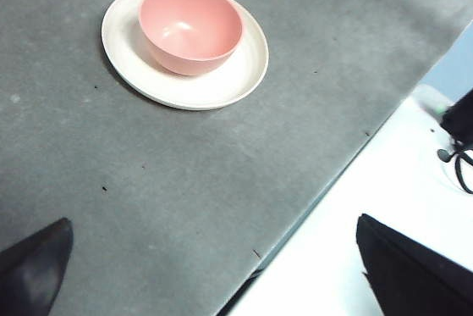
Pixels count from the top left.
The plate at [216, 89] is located 342 millimeters from the end effector's fingertips.
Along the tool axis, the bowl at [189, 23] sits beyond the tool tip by 403 millimeters.
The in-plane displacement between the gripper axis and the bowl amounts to 35 millimeters to the left and 32 millimeters up.
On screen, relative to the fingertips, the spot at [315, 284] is lower.
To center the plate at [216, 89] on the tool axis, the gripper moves 1 millimeter to the left and 38 millimeters down.
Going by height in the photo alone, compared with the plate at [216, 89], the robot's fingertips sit lower.
